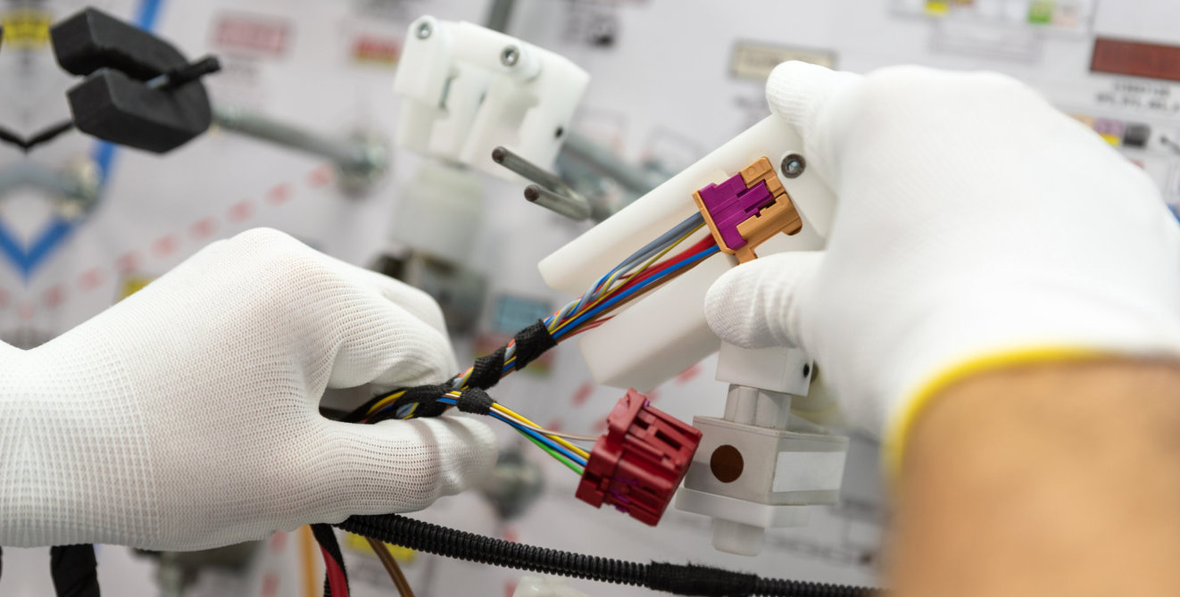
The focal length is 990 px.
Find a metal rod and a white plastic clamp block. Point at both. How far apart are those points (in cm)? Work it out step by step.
Metal rod: at (340, 151), depth ~ 48.2 cm
White plastic clamp block: at (681, 300), depth ~ 30.2 cm
Difference in the image plane ~ 16.5 cm
Depth difference = 48.2 - 30.2 = 18.0 cm
Total distance = sqrt(difference in the image plane**2 + depth difference**2) = sqrt(16.5**2 + 18.0**2) = 24.4 cm
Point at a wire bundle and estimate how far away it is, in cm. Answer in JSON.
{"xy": [558, 329], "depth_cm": 29.9}
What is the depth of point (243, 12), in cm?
54.2
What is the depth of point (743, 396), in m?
0.29
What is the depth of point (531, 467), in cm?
46.0
